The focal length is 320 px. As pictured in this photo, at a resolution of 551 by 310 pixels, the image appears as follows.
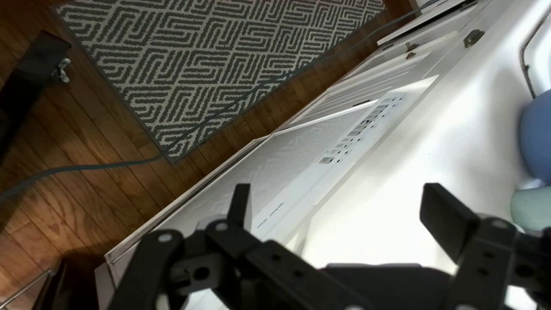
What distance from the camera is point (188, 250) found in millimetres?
111

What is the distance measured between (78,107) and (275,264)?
1116 mm

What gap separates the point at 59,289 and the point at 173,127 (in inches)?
23.26

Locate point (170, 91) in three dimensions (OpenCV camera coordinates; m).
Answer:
(-0.377, -0.232, 1.109)

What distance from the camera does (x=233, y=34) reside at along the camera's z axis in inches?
48.34

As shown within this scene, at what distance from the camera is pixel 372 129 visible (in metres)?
0.512

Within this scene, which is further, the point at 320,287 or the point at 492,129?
the point at 492,129

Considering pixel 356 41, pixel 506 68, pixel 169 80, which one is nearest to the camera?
pixel 506 68

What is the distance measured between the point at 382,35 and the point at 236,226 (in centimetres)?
176.9

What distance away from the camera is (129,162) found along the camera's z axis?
3.449 feet

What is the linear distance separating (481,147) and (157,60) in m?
1.014

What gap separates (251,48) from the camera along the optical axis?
126.4 cm

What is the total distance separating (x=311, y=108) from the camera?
1227mm

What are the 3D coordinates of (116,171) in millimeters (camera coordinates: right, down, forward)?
(-526, 47, 1032)

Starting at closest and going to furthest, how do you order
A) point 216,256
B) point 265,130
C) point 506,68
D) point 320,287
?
point 320,287 < point 216,256 < point 506,68 < point 265,130

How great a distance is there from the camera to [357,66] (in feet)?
4.748

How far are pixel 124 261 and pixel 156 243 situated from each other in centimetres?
80.2

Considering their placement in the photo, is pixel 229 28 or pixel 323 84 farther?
pixel 323 84

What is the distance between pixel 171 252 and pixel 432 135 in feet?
1.125

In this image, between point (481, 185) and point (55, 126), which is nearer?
point (481, 185)

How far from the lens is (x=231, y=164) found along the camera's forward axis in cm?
109.6

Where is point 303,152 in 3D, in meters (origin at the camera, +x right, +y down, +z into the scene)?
(0.054, -0.010, 0.665)

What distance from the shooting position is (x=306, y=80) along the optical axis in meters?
1.384
